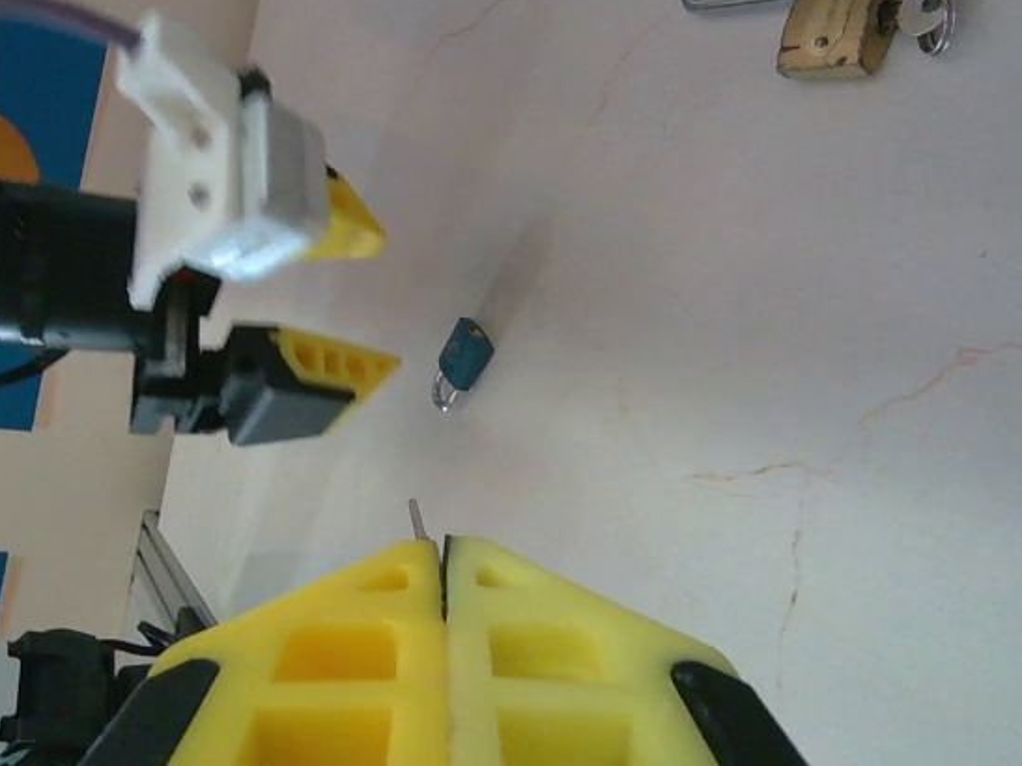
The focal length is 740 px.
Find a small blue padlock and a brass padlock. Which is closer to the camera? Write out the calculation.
Small blue padlock: at (466, 355), depth ≈ 32.4 cm
Brass padlock: at (839, 28), depth ≈ 19.8 cm
Depths: 19.8 < 32.4
Answer: brass padlock
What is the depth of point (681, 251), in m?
0.246
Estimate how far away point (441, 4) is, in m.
0.421
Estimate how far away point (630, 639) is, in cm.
6.7
